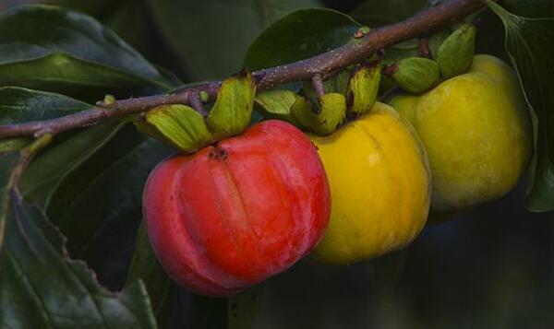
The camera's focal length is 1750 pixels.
Q: To grasp the red persimmon located at <237, 208>, what opening width is needed? In cm, please. No need to be exact. Answer in a sentence.
A: I'd say 7 cm.
Q: Can you estimate how long the fruit cluster is? In cm, please. No need to be exact. Answer in a sentence.
A: That's around 15 cm.
Q: Check the length of the green calyx located at <195, 123>. In cm, please. No need to be exact. Tell me briefly.
A: 4 cm, roughly.
